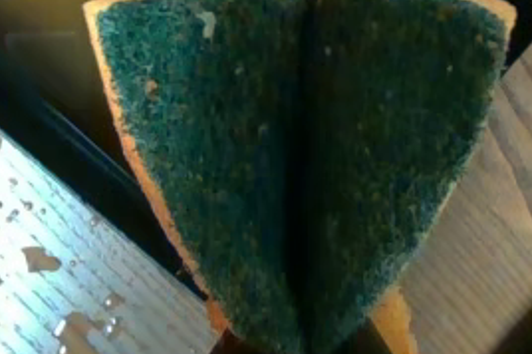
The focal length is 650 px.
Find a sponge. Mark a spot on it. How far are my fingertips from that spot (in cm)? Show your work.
Where the fingertips would meet: pixel (293, 335), depth ~ 9.5 cm
Sponge: pixel (300, 68), depth ~ 7.8 cm
Ahead = object depth - fingertip depth = 7.8 - 9.5 = -1.7 cm
Right of the fingertips ~ 0.1 cm
Down from the fingertips ~ -3.8 cm
Straight-line distance = sqrt(ahead**2 + right**2 + down**2) = sqrt((-1.7)**2 + 0.1**2 + (-3.8)**2) = 4.2 cm
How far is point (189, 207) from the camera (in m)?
0.072
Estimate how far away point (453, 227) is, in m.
0.255
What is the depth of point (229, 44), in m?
0.074
